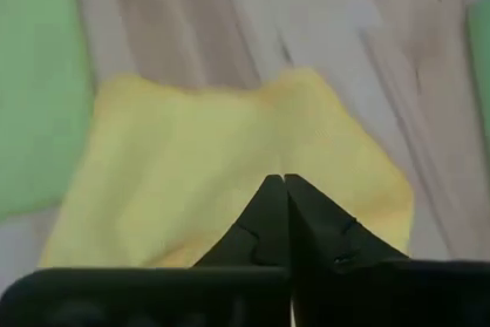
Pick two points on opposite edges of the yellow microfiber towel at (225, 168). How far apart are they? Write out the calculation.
Physical span ≈ 20.3 cm
Opposite edges: (76, 174), (390, 162)
Span in pixels = √((390 - 76)² + (174 - 162)²) = 314 px
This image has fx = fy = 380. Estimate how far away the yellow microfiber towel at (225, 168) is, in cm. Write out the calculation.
Depth = focal length × physical span / span in pixels = 380 × 20.3 / 314 = 24.6 cm
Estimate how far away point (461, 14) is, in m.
0.268
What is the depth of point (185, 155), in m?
0.249
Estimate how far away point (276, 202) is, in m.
0.085
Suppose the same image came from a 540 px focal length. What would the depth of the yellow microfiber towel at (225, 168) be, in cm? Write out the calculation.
Depth = focal length × physical span / span in pixels = 540 × 20.3 / 314 = 34.9 cm
